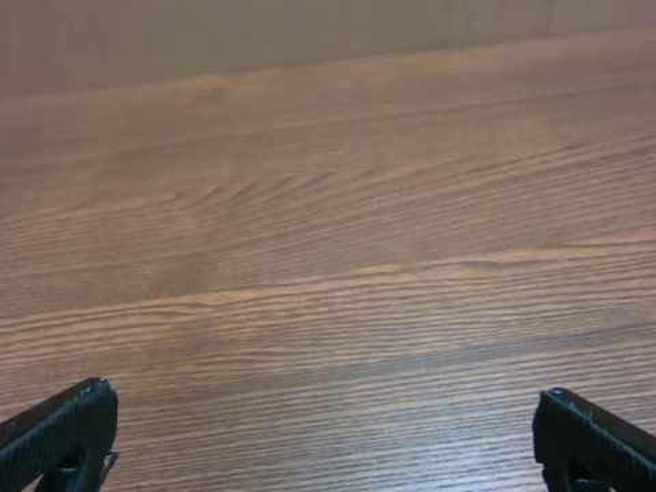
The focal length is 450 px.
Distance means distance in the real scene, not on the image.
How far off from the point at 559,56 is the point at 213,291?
0.511 m

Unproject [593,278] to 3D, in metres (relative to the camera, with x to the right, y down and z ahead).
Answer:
(0.176, 0.021, 0.291)

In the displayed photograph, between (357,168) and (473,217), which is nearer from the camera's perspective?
(473,217)

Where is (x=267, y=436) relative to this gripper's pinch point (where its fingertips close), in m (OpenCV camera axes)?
(-0.031, 0.065, 0.135)

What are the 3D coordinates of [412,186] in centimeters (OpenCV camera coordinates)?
(7.1, -5.0, 37.5)

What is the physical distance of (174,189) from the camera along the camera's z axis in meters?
0.394

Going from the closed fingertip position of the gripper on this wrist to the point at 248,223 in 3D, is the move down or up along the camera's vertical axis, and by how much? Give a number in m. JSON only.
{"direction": "up", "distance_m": 0.052}

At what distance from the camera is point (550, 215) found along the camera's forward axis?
0.338 metres

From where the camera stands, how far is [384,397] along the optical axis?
0.241 m

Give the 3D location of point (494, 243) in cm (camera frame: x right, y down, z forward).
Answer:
(12.0, -0.1, 32.0)

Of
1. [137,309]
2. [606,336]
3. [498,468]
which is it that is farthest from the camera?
[137,309]

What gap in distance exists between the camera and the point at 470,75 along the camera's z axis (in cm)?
52.0

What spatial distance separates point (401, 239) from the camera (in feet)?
1.078

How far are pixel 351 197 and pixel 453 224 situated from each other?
8.5 cm

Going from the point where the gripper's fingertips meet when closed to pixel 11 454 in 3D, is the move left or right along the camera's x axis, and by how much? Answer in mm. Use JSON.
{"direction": "left", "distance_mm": 46}

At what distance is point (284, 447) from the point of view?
0.739 feet

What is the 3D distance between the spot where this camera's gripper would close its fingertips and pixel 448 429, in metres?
0.157

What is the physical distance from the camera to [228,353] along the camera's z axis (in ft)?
0.880

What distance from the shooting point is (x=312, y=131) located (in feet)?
1.476

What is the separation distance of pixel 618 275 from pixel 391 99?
296 mm

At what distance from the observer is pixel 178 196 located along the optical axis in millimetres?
387

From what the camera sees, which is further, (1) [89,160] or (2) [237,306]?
(1) [89,160]

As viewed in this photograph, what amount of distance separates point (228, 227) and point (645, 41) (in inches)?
22.91

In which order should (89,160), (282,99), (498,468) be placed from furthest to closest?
(282,99) → (89,160) → (498,468)

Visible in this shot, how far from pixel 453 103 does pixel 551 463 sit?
44.4 centimetres

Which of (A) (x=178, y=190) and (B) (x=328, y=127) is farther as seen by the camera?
(B) (x=328, y=127)

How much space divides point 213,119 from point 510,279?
0.349 m
